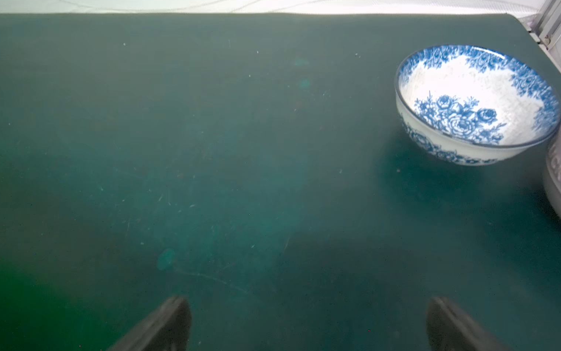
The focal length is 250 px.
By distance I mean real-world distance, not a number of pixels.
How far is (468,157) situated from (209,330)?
0.213 metres

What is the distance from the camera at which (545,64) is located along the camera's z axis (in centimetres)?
27.7

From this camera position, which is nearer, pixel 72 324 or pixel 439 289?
pixel 439 289

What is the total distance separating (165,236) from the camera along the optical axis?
8.24 inches

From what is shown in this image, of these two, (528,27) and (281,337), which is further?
(528,27)

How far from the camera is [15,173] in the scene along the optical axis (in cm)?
26.9

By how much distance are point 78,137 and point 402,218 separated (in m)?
0.336

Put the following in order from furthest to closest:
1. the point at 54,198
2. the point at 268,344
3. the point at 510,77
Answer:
the point at 54,198 > the point at 510,77 > the point at 268,344

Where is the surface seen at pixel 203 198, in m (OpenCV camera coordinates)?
(-0.066, 0.018, 0.225)

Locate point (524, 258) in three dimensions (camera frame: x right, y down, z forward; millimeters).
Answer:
(174, 56, 162)

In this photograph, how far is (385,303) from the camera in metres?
0.160

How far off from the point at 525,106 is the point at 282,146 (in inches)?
8.46

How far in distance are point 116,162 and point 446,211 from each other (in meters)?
0.305

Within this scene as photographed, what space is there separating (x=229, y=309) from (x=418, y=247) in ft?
0.461

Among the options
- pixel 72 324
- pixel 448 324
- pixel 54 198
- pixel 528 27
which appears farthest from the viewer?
pixel 528 27

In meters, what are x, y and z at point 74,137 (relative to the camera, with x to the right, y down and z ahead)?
(-0.220, -0.039, 0.290)

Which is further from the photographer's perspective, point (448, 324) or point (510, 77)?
point (510, 77)

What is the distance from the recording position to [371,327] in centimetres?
15.4

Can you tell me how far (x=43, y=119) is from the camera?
312mm

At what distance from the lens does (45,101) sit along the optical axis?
334 mm

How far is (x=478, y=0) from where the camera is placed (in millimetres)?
337

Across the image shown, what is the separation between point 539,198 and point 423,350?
155mm

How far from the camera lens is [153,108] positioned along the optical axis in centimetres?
30.4
